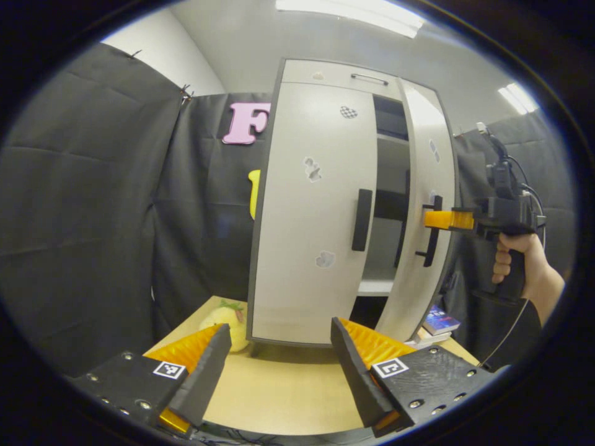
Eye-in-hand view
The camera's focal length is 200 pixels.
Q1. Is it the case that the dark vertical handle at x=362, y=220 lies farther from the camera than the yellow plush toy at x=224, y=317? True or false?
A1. false

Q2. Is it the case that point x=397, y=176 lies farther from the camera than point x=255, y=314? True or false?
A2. true

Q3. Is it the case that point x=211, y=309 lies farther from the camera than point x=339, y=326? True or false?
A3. true

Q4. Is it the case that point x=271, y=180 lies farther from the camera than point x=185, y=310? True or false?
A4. false

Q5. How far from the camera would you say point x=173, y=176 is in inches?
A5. 35.7 inches

